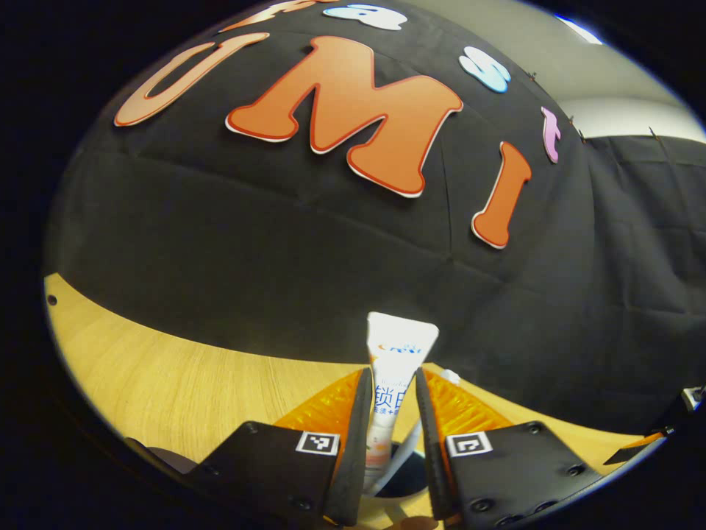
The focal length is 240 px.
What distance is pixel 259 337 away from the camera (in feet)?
1.278

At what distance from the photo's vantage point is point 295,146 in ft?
1.069

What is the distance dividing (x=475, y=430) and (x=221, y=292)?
1.283 feet

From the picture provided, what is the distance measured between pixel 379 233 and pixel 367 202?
67mm

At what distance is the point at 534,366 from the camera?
0.477 meters

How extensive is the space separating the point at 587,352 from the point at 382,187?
79.7cm

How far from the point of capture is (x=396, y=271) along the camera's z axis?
447mm

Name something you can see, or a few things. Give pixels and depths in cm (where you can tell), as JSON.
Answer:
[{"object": "toothbrush handle", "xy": [400, 451]}, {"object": "dark round coaster", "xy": [166, 456]}, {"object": "white toothpaste tube", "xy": [399, 346], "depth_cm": 13.3}]

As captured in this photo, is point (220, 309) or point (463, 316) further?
point (463, 316)

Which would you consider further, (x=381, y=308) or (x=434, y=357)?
(x=434, y=357)

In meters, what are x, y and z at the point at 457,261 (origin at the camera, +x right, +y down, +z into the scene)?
(0.233, -0.009, 0.493)

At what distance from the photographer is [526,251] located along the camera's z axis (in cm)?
55.2

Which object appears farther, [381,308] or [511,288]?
[511,288]

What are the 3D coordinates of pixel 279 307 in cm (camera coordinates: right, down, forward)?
(-13.0, 8.1, 38.9)

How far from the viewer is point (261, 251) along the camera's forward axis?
14.03 inches

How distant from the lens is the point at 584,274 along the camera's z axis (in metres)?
0.438

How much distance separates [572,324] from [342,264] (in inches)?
26.09

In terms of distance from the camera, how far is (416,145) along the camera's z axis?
1.257ft
